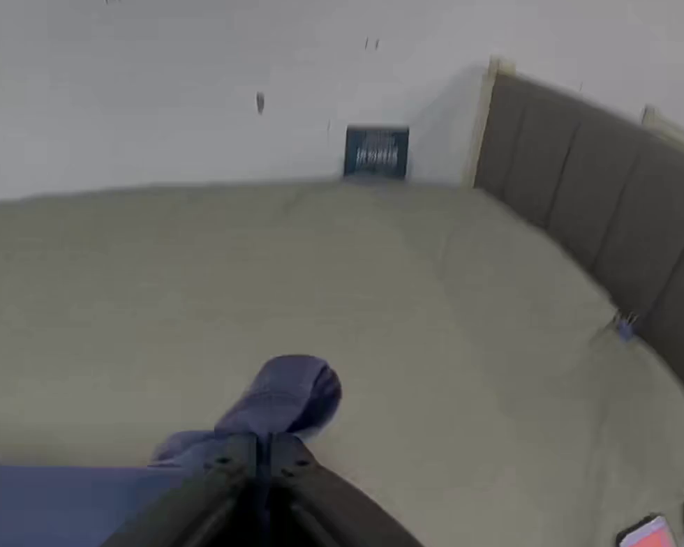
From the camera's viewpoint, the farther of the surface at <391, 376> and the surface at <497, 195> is the surface at <497, 195>.
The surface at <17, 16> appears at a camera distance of 57.3 centimetres.
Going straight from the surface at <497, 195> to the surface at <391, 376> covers 63.8 centimetres.
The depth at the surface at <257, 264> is 64.9 centimetres.
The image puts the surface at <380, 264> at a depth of 68.7 centimetres.
